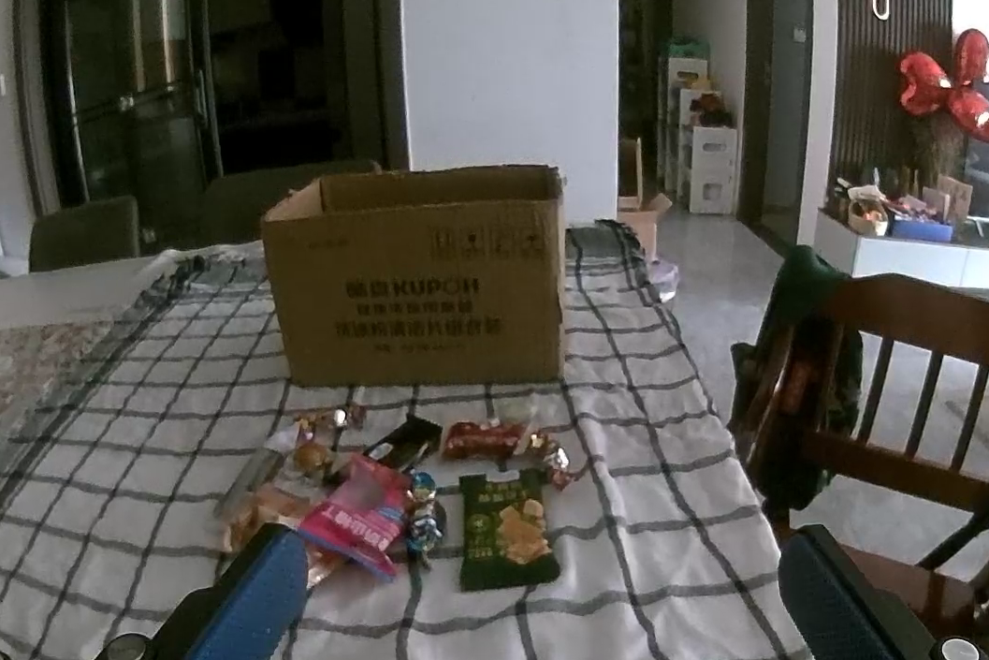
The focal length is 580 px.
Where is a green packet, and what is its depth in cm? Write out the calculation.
Pixel: (506, 550)
Edge pixels: (464, 534), (545, 524)
Size in pixels = √((545 − 464)² + (534 − 524)²) = 82 px
Real size ≈ 4.6 cm
Distance from the camera = focal length × real size ÷ size in pixels = 580 × 4.6 ÷ 82 = 32.5 cm
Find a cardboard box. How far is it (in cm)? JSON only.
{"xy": [397, 274], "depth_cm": 41.6}
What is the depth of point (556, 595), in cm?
27.8
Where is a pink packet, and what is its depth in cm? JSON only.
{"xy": [360, 520], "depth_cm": 29.6}
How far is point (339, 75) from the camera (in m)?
1.62
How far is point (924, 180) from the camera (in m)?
2.21
